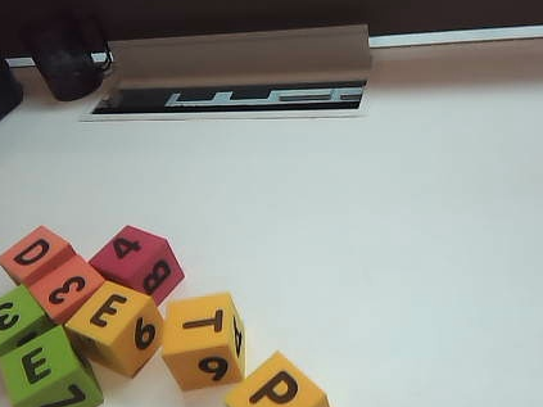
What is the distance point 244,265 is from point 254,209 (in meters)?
0.075

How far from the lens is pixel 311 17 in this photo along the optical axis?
2.509 ft

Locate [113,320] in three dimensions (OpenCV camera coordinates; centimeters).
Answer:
(-12.3, 9.1, 45.5)

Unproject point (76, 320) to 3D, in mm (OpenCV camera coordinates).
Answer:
(-154, 92, 464)

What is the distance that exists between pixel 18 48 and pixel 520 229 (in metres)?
0.783

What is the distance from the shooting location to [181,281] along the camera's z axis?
54.1 centimetres

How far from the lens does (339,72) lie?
758 millimetres

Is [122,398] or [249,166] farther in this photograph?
[249,166]

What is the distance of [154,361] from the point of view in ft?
1.570

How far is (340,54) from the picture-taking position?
752 millimetres

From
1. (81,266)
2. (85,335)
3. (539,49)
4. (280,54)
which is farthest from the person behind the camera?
(280,54)

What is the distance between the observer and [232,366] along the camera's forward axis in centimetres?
43.0

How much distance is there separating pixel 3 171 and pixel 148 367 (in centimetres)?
40.8

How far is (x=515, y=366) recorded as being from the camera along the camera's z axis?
1.325 ft

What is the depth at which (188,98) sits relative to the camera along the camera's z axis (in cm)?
79.5

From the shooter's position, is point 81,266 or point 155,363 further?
point 81,266

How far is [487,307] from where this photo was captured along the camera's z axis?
1.461ft

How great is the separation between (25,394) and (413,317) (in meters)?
0.295

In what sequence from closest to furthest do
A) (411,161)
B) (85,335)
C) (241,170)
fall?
1. (85,335)
2. (411,161)
3. (241,170)

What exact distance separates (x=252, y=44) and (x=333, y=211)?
0.312 metres

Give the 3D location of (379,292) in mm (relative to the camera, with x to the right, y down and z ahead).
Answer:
(90, 74, 481)

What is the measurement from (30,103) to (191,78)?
0.813 ft
